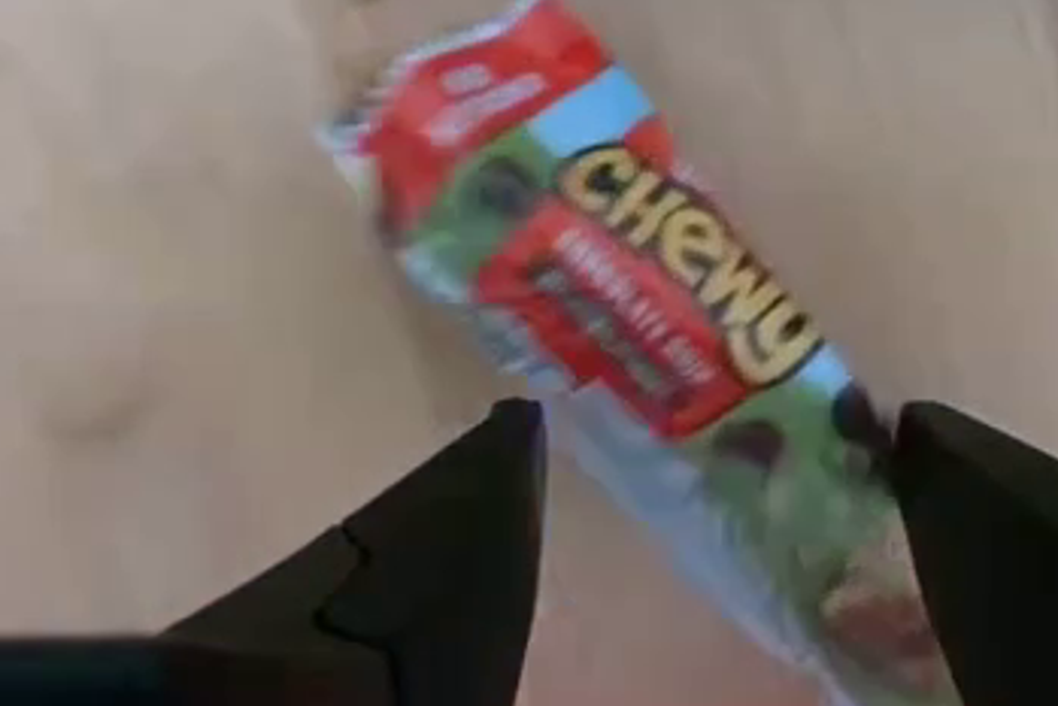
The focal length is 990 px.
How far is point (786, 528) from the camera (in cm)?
11.3
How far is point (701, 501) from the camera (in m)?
0.11
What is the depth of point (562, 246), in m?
0.11
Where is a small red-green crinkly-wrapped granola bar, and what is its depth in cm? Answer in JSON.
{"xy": [641, 328], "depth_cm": 10.9}
